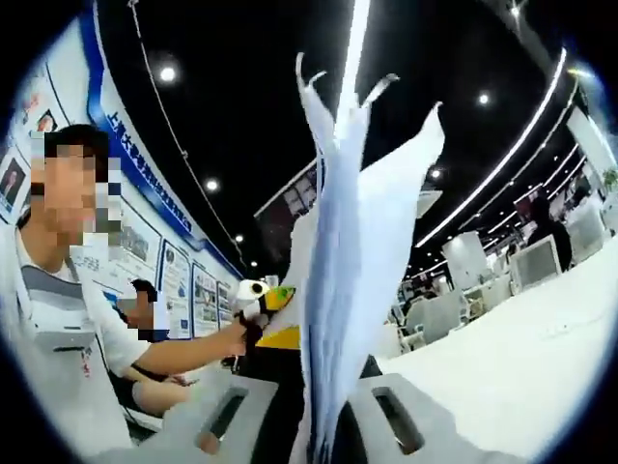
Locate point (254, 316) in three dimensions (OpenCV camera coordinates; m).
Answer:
(-0.084, 0.126, 0.287)

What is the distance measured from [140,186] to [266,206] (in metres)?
1.494

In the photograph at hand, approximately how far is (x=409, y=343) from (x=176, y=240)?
116.25 inches

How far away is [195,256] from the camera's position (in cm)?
267.0

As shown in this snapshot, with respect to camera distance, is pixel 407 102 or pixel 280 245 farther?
pixel 407 102

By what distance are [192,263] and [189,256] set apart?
0.380ft

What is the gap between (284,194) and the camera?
99.3 centimetres

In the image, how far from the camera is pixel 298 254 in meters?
0.277

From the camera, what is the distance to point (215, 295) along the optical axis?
3.225m

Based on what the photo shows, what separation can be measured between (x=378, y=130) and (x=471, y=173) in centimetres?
252.6

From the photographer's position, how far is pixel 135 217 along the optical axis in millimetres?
1360

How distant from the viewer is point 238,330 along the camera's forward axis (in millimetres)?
327

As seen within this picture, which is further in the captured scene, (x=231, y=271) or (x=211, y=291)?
(x=231, y=271)

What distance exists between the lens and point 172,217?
207.7 cm

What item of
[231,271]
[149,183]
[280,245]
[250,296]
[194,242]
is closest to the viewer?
[250,296]

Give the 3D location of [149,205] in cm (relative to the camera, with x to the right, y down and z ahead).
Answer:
(-165.2, -30.2, 160.7)

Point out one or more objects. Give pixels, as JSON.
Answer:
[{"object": "person", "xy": [58, 319]}, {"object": "white table", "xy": [521, 358]}]

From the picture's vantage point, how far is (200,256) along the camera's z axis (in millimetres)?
2853
